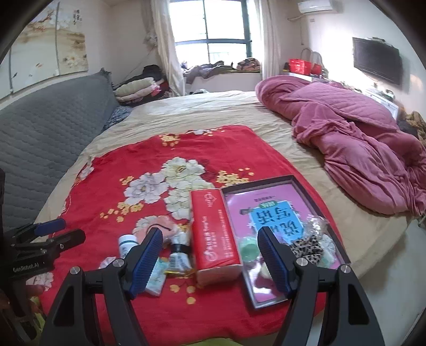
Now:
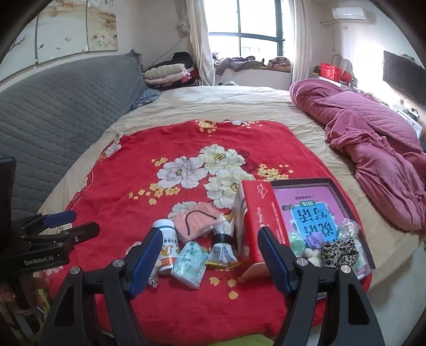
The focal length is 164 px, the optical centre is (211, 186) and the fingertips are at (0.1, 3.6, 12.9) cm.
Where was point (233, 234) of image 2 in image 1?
[189, 243]
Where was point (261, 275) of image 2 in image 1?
[216, 280]
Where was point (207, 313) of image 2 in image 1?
[168, 319]
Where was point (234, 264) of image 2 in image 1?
[190, 272]
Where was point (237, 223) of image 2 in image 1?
[191, 233]
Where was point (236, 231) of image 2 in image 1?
[191, 240]
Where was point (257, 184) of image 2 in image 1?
[205, 193]
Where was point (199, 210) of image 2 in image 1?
[157, 223]
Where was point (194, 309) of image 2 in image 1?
[156, 315]
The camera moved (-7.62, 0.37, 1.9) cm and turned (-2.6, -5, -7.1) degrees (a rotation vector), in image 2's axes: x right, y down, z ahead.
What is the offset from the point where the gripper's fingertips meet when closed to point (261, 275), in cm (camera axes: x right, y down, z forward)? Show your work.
Same point in image 1: (216, 280)
Lens distortion: too large to triangulate
Depth by eye ≈ 25.0 cm
Right of the camera ≈ 8.9 cm
Down from the camera ≈ 15.8 cm
Offset = (right, down, depth) - fingertips = (8.9, 15.8, 25.0) - (0.1, 3.6, 12.9) = (8.8, 12.2, 12.1) cm
Between the fingers? no
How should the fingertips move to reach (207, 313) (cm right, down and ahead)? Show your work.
Same point in image 1: (168, 319)
Lens distortion: too large to triangulate
Depth by eye ≈ 20.9 cm
Right of the camera ≈ -0.7 cm
Down from the camera ≈ 21.0 cm
Offset = (right, down, depth) - fingertips = (-0.7, 21.0, 20.9) - (0.1, 3.6, 12.9) = (-0.8, 17.4, 8.0) cm
Between the fingers? no
